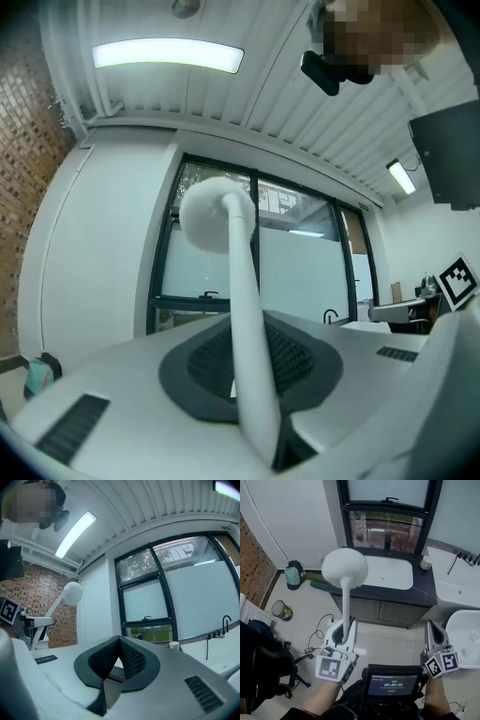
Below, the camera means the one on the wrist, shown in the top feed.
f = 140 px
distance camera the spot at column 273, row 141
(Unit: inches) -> 103.4 in
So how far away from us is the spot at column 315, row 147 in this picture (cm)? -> 275.7 cm
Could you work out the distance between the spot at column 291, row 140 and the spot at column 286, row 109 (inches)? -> 31.0 in
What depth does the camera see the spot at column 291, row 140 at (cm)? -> 273.7 cm
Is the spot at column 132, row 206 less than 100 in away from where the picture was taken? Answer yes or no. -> yes
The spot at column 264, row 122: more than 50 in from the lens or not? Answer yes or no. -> yes
